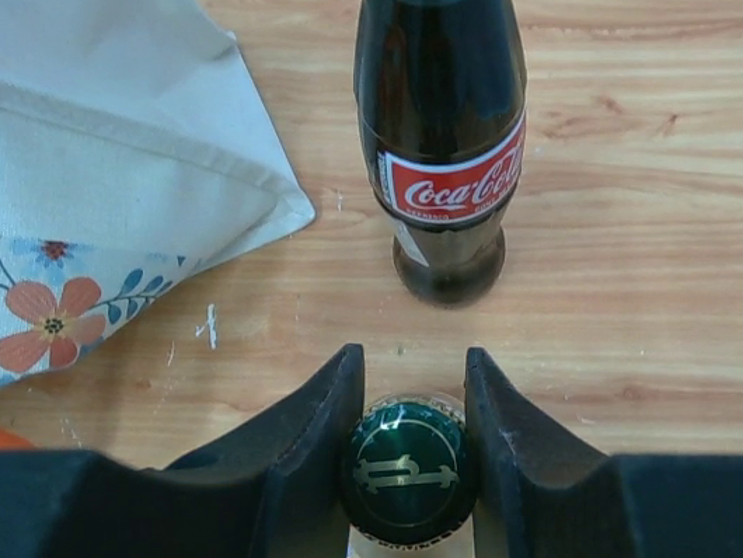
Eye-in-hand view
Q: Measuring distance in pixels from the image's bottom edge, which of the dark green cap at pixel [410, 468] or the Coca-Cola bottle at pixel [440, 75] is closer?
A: the dark green cap
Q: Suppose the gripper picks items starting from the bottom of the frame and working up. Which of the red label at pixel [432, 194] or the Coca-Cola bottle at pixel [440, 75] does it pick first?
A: the red label
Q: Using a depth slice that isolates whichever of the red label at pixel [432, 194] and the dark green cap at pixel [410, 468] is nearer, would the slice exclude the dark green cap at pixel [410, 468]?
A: no
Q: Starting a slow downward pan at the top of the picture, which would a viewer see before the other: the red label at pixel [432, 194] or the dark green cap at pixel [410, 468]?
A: the red label
